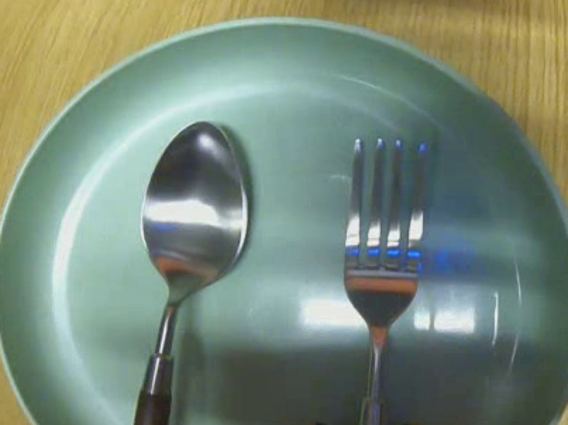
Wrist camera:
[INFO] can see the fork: Yes.
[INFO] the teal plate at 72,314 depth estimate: 17.8 centimeters.
